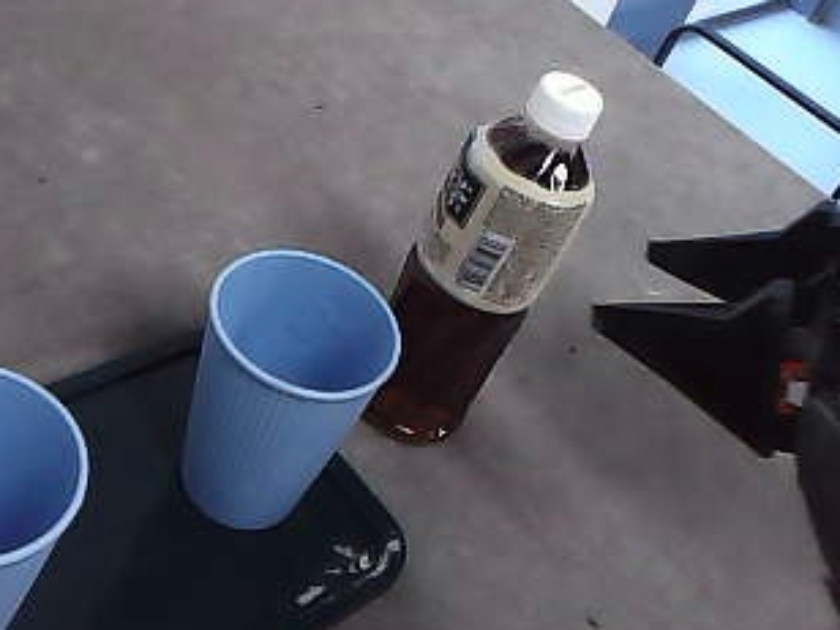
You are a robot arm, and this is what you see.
If the gripper fingers can only open to 3.2 cm, is the bottle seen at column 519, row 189 too wide to fit between them?
Answer: Yes
The tray seen at column 162, row 606 stays where it is. Does the bottle need to be moved left or right to reach it?
Answer: Left
In the image, to move the tray seen at column 162, row 606 to the bottle, is the direction down or up?
Answer: Up
